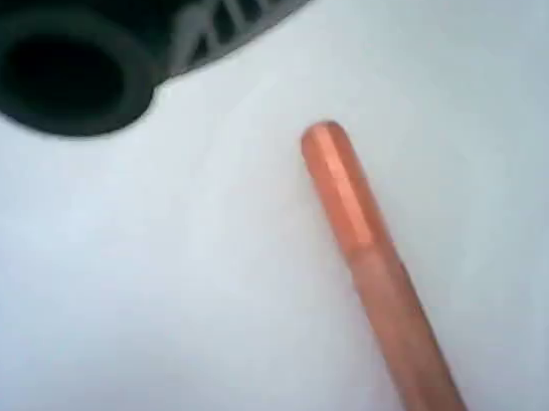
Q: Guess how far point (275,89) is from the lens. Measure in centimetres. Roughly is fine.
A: Approximately 19 centimetres.
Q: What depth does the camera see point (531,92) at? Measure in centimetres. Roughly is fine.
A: It's 18 centimetres away.
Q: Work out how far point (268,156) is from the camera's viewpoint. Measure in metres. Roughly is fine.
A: Maybe 0.20 metres.
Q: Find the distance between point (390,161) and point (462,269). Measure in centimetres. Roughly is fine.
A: About 6 centimetres.
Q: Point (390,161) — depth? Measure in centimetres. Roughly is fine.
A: Its depth is about 19 centimetres.
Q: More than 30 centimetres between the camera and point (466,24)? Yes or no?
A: no
